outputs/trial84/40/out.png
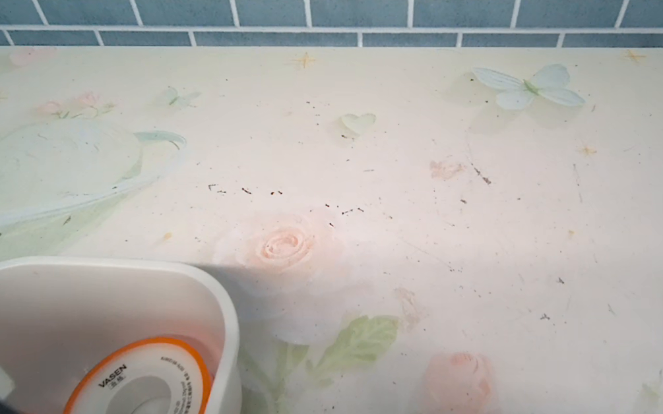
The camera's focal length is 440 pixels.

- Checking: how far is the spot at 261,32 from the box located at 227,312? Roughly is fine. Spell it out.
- seventeen inches
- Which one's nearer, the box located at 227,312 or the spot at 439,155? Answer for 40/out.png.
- the box located at 227,312
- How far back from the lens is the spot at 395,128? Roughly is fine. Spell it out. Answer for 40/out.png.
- seventeen inches
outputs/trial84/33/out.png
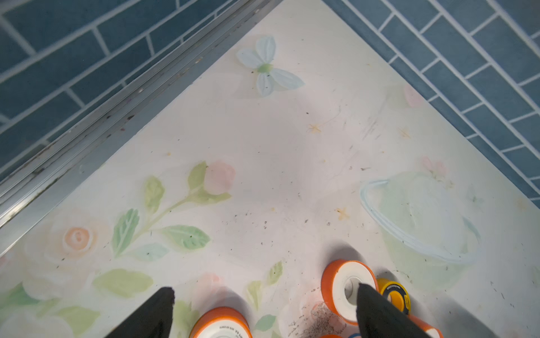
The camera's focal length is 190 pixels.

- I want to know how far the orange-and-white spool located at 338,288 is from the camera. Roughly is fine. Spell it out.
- nine inches
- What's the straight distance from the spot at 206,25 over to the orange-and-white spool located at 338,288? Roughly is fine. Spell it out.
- nineteen inches
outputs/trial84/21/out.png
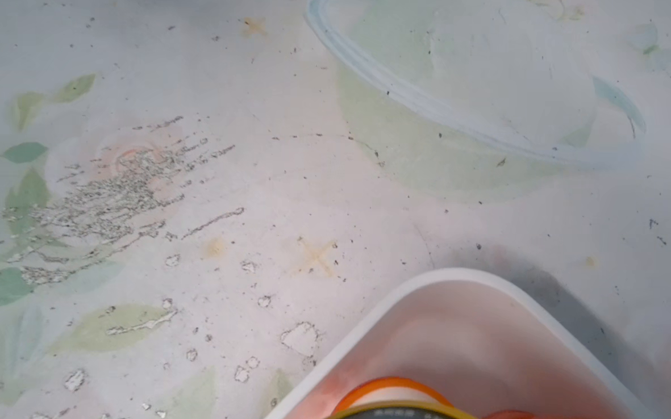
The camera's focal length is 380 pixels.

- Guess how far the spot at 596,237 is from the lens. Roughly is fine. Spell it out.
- nine inches
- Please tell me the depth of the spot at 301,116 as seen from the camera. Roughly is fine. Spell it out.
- twelve inches
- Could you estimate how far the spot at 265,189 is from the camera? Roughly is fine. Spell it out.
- eleven inches
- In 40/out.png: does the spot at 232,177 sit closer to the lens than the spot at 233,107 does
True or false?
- true
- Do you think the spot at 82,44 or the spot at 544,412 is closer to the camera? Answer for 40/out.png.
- the spot at 544,412
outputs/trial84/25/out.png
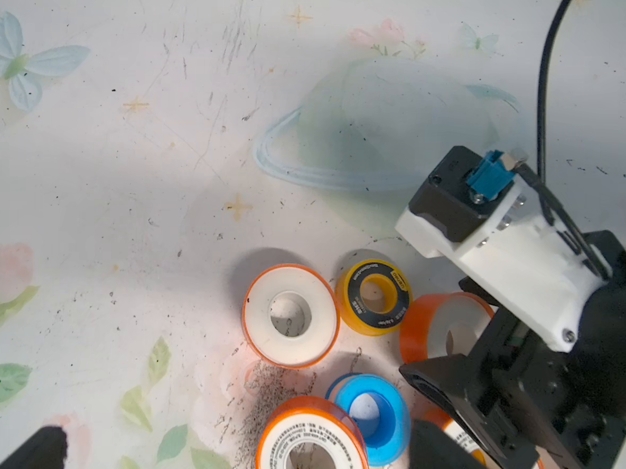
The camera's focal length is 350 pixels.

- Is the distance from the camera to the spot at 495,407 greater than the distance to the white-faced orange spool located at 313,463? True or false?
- false
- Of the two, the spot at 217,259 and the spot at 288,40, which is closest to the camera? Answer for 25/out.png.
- the spot at 217,259
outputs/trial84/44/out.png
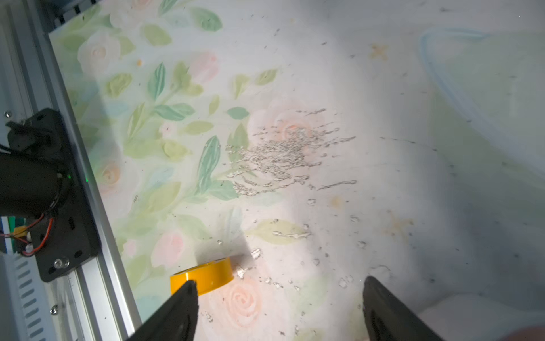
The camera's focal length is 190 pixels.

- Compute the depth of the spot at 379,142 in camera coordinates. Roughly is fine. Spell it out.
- eight inches
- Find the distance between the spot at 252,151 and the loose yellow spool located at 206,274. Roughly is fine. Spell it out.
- five inches
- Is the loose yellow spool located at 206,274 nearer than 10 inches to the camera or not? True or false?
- true
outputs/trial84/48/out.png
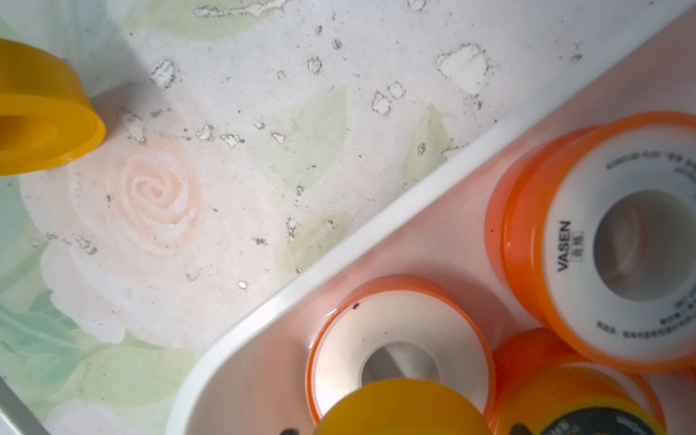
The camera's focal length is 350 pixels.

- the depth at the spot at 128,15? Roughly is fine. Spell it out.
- seven inches
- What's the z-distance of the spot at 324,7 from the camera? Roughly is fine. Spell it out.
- six inches
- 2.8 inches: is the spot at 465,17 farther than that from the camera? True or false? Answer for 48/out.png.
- true
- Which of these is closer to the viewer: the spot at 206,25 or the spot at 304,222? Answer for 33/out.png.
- the spot at 304,222
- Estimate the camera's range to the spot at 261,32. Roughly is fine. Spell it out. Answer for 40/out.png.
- twenty-three inches
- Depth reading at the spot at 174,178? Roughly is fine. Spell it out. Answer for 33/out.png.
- ten inches
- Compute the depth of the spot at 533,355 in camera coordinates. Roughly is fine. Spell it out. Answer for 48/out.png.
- five inches
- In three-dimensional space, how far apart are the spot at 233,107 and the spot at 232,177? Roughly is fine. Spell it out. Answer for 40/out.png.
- four inches
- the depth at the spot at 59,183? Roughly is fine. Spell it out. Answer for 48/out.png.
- seven inches
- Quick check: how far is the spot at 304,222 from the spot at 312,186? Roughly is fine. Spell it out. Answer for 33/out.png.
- two inches
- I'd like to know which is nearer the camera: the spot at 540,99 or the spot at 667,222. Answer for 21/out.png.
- the spot at 667,222
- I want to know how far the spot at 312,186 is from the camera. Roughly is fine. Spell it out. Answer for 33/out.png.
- eleven inches
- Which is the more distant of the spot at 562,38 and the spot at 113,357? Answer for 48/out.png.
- the spot at 113,357
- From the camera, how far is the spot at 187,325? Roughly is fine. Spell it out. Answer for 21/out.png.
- ten inches
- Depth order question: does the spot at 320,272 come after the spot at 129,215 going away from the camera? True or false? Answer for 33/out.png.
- true
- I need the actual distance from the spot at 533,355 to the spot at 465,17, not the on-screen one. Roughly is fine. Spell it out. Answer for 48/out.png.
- five inches
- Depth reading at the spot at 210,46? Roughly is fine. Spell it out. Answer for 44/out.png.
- ten inches
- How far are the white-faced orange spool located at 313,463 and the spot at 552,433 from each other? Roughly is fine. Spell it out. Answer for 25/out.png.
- six inches
